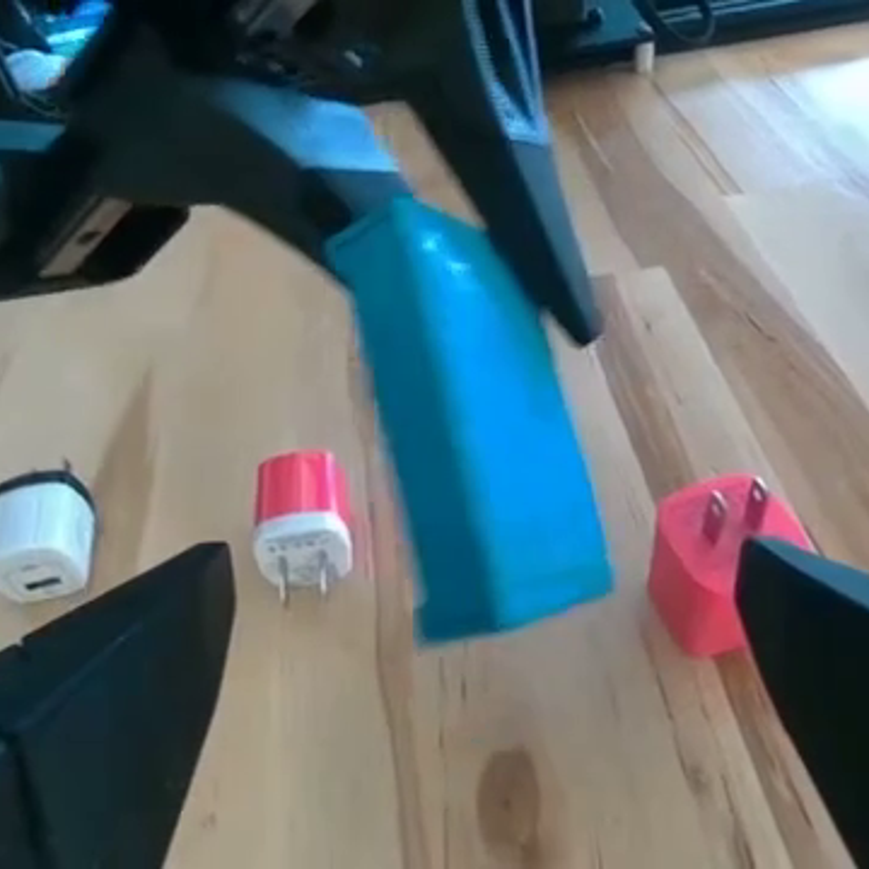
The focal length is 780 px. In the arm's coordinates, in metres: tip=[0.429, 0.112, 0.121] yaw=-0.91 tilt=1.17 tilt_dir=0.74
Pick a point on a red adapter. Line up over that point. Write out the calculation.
Red adapter: pixel (298, 522)
Where the gripper would land: (504, 568)
Error right in the image ≈ -0.069 m
Error up in the image ≈ 0.090 m
Image right, in the arm's axes = (cos(yaw), sin(yaw)) = (cos(-0.91), sin(-0.91)) = (0.614, -0.790)
Image up, in the arm's axes = (-sin(yaw), cos(yaw)) = (0.790, 0.614)
Move = error right · image right + error up · image up = -0.069 · (0.614, -0.790) + 0.090 · (0.790, 0.614) = (0.029, 0.110) m
Target = tip + move = (0.429, 0.112) + (0.029, 0.110) = (0.458, 0.222) m
Length of the move = √(0.029² + 0.110²) = 0.114 m
Lined up before moving (within 0.02 m)? 0.114 ≥ 0.02, so no
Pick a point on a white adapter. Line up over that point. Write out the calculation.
White adapter: pixel (37, 532)
Where the gripper would land: (504, 568)
Error right in the image ≈ -0.157 m
Error up in the image ≈ 0.096 m
Image right, in the arm's axes = (cos(yaw), sin(yaw)) = (cos(-0.91), sin(-0.91)) = (0.614, -0.790)
Image up, in the arm's axes = (-sin(yaw), cos(yaw)) = (0.790, 0.614)
Move = error right · image right + error up · image up = -0.157 · (0.614, -0.790) + 0.096 · (0.790, 0.614) = (-0.021, 0.183) m
Target = tip + move = (0.429, 0.112) + (-0.021, 0.183) = (0.408, 0.295) m
Length of the move = √((-0.021)² + 0.183²) = 0.184 m
Lined up before moving (within 0.02 m)? 0.184 ≥ 0.02, so no
